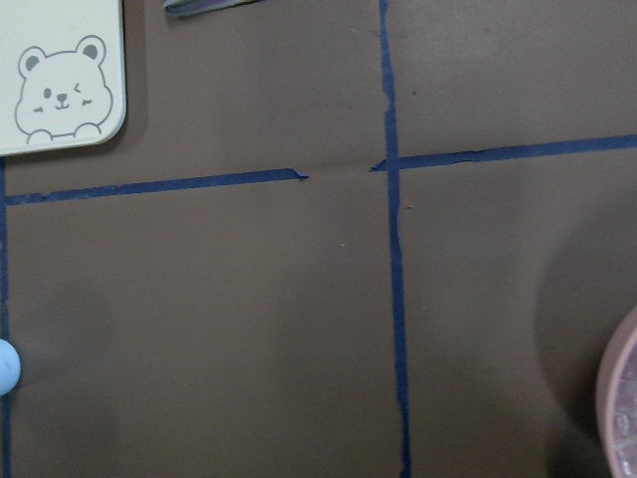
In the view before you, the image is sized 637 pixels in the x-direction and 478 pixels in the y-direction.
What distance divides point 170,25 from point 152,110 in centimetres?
8.2

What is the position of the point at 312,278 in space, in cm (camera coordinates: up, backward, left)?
(-3.6, -40.0, 0.7)

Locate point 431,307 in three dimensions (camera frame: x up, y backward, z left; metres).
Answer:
(-0.057, -0.378, -0.092)

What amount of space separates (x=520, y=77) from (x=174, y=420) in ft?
1.384

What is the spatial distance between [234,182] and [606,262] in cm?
31.2

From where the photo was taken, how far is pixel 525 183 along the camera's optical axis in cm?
36.5

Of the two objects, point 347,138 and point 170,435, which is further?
point 170,435

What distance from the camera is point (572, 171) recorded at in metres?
0.357

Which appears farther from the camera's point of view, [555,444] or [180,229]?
[180,229]

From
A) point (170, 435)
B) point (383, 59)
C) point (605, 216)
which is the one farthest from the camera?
point (170, 435)

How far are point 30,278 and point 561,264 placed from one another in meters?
0.491

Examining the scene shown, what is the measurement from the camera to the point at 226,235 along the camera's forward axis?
41.8cm

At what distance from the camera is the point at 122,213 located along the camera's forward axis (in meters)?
0.441

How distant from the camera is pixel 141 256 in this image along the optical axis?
43.6cm

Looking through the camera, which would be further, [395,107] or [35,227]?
[35,227]

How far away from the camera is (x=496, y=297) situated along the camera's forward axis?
1.205ft

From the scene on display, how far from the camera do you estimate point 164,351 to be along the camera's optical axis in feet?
1.406

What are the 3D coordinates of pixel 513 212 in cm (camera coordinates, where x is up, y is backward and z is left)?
(2.0, -36.6, -15.4)

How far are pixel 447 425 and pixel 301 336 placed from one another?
14.0 centimetres

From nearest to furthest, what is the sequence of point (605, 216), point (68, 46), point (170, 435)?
1. point (605, 216)
2. point (170, 435)
3. point (68, 46)

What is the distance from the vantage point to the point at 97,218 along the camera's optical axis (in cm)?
44.7

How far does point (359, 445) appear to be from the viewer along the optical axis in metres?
0.388

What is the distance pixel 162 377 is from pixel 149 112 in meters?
0.251
